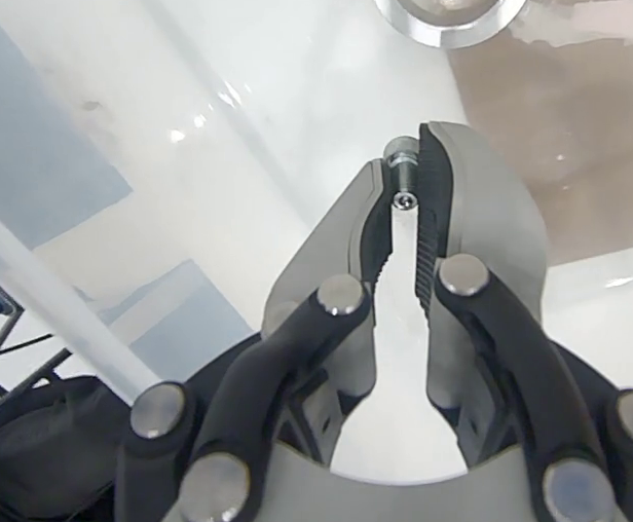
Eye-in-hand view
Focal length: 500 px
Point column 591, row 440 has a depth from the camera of 6.5 cm.
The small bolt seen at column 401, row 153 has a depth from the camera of 12.2 cm.
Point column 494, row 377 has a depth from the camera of 7.9 cm.
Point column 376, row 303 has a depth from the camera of 23.8 cm.
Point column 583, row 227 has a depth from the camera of 18.4 cm.
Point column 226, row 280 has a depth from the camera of 24.9 cm.
